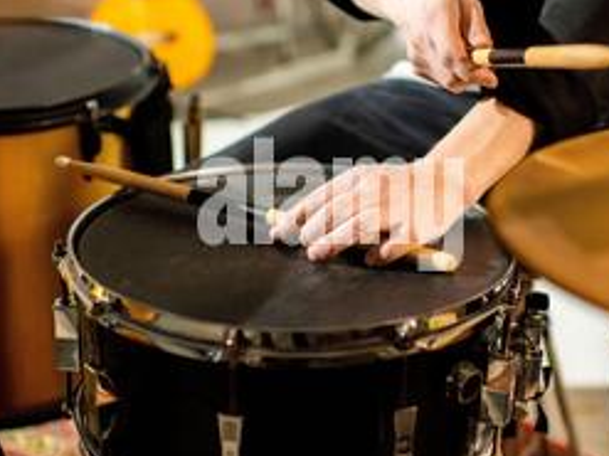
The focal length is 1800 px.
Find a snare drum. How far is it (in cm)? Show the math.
Pixel: (282, 378)
Opposite edges: (65, 329), (494, 422)
Apparent span = √((494 − 65)² + (422 − 329)²) = 439 px
Actual span ≈ 36.2 cm
Distance from the camera = focal length × actual span / apparent span = 1800 × 36.2 / 439 = 148.4 cm
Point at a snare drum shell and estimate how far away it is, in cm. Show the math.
Pixel: (287, 430)
Opposite edges: (80, 425), (479, 435)
Apparent span = √((479 − 80)² + (435 − 425)²) = 399 px
Actual span ≈ 32.8 cm
Distance from the camera = focal length × actual span / apparent span = 1800 × 32.8 / 399 = 148.0 cm
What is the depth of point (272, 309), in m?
1.462
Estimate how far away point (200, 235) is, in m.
1.593
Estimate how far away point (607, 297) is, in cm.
115.1
